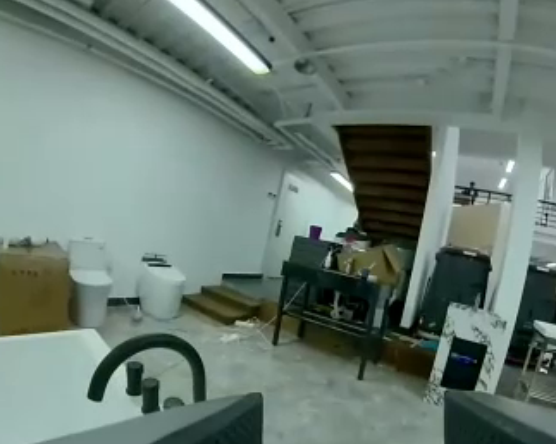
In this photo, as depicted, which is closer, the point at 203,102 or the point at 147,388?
the point at 147,388

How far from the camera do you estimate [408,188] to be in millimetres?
3606

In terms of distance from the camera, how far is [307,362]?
214.8 cm

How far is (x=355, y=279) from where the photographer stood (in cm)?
209.1

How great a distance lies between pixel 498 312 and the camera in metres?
1.622

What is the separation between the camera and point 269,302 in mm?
3224

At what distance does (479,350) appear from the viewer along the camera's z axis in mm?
1358

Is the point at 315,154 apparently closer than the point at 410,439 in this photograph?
No

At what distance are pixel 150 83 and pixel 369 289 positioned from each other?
3.228 meters

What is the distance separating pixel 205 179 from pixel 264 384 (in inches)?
109.45

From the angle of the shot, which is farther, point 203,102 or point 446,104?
point 203,102

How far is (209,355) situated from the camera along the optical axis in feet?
6.760

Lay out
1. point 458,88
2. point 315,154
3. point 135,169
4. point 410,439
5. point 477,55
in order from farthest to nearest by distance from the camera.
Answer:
1. point 315,154
2. point 135,169
3. point 458,88
4. point 477,55
5. point 410,439

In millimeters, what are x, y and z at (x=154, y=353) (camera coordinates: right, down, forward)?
(-1051, 1000, 1945)

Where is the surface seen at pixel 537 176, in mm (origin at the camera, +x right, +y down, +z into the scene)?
(2293, -551, 1637)

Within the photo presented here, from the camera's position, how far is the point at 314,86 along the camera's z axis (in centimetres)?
306.6

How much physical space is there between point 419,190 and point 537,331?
8.531ft

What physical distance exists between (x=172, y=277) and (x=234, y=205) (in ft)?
5.334

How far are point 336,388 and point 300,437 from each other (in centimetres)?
67.8

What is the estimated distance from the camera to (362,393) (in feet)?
5.409

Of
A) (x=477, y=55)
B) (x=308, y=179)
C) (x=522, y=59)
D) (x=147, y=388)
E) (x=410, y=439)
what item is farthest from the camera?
(x=308, y=179)

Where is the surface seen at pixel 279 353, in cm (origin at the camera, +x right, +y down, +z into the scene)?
(-3.2, 123.0, 228.7)

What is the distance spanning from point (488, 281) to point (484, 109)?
74.25 inches
